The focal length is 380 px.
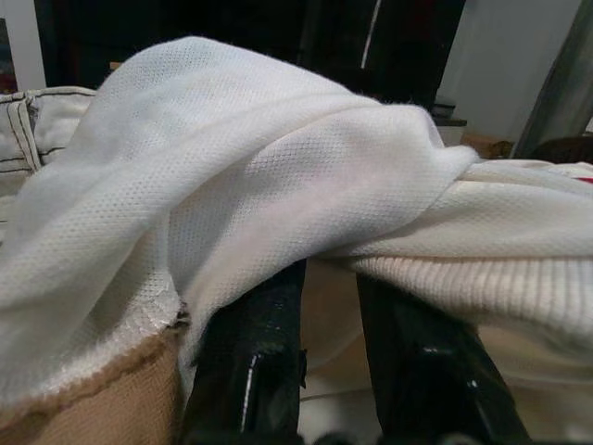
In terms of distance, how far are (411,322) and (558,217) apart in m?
0.030

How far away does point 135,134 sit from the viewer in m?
0.082

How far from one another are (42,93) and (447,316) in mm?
197

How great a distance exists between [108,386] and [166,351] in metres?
0.011

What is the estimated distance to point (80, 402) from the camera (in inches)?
2.55

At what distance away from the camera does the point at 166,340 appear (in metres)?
0.068

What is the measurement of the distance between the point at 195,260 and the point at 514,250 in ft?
0.189

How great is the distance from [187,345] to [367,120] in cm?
5.5

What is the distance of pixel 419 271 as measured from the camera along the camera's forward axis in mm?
68

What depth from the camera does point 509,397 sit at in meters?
0.056

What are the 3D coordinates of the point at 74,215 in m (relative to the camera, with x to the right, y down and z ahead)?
(-0.038, -0.001, 0.062)

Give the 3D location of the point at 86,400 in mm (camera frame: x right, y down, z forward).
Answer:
(-38, 31, 65)

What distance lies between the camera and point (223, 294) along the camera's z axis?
6.8cm

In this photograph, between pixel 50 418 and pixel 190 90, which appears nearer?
pixel 50 418

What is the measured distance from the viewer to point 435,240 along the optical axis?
6.8cm

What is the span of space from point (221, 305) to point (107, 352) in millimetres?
22

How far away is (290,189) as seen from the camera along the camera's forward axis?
0.075 m

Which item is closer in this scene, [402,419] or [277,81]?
[402,419]

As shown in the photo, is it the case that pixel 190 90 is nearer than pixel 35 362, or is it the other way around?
pixel 35 362

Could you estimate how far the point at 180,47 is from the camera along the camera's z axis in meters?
0.092

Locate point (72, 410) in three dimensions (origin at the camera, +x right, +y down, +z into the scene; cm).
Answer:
(-4.0, 3.2, 6.4)
